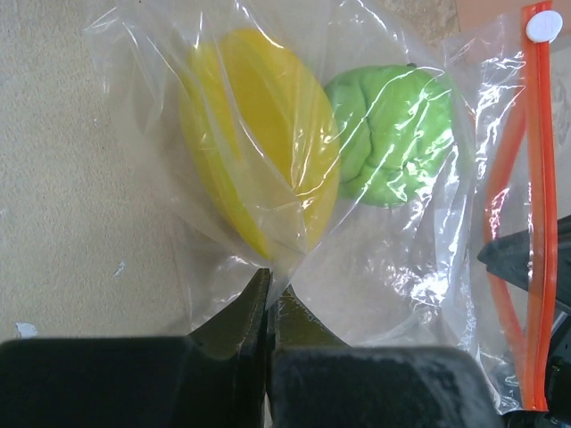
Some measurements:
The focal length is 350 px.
If the picture were rotated 90 degrees to the left, would the green toy sit above or below the yellow toy fruit at x=246, y=86?
=> Above
If this photo were rotated a quarter turn clockwise, would the green toy end up above or below the yellow toy fruit at x=246, y=86?
=> Below
